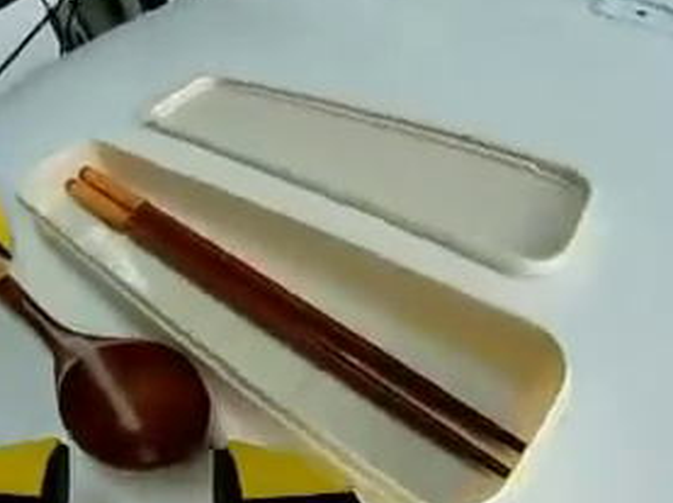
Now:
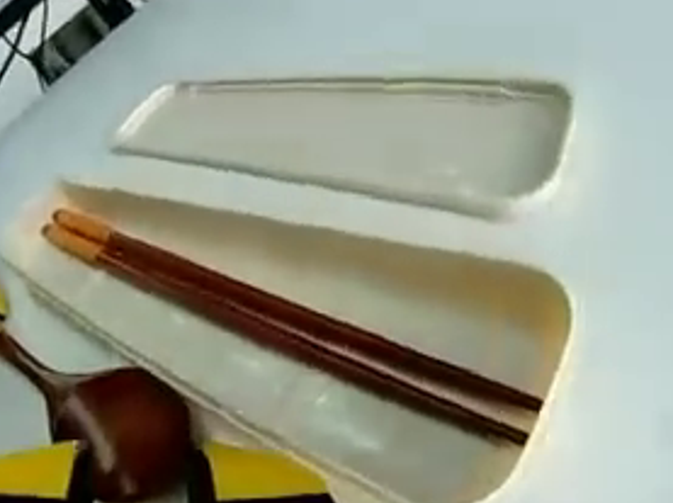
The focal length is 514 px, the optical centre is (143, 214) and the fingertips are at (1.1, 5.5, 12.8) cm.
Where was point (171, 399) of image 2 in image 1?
[193, 378]
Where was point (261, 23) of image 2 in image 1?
[307, 41]
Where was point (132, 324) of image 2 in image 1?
[150, 289]
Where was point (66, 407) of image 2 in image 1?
[80, 366]
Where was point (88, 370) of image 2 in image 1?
[103, 333]
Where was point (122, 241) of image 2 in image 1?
[152, 213]
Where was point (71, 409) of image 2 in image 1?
[89, 368]
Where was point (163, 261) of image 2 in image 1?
[192, 241]
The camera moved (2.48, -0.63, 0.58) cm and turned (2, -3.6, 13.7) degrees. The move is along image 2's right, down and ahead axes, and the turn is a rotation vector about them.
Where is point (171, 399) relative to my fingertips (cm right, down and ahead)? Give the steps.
In image 1: (193, 378)
Lens distortion: small
Without the rotation = (193, 378) rotated by (-2, 3.6, -13.7) degrees = (267, 379)
Shift in x = 267 - 171 = 96 px
Pixels from centre = 267 - 143 = 124 px
Depth = (focal length * move right - pixels from centre * move ahead) / shift = (514 * 2.48 - 124 * 0.58) / 96 = (1274.72 - 71.92) / 96 = 1202.8 / 96 = 12.5 cm
Right of the camera ≈ 0.7 cm
Down from the camera ≈ 4.7 cm
From the fingertips = (right, down, depth) - fingertips = (0.7, 4.7, 12.5) - (1.1, 5.5, 12.8) = (-0.4, -0.8, -0.3) cm
Would closing now pinch that exact spot? yes
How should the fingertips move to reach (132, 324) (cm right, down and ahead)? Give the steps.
In image 1: (150, 289)
Lens distortion: small
Without the rotation = (150, 289) rotated by (-2, 3.6, -13.7) degrees = (202, 300)
Shift in x = 202 - 132 = 70 px
Pixels from centre = 202 - 143 = 59 px
Depth = (focal length * move right - pixels from centre * move ahead) / shift = (514 * 2.48 - 59 * 0.58) / 70 = (1274.72 - 34.22) / 70 = 1240.5 / 70 = 17.7 cm
Right of the camera = (x - centre x) * depth / focal length = (132 - 143) * 17.7 / 514 = -0.4 cm
Down from the camera = (y - centre y) * depth / focal length = (324 - 214) * 17.7 / 514 = 3.8 cm
From the fingertips = (right, down, depth) - fingertips = (-0.4, 3.8, 17.7) - (1.1, 5.5, 12.8) = (-1.5, -1.7, 4.9) cm
Would closing now pinch that exact spot? no
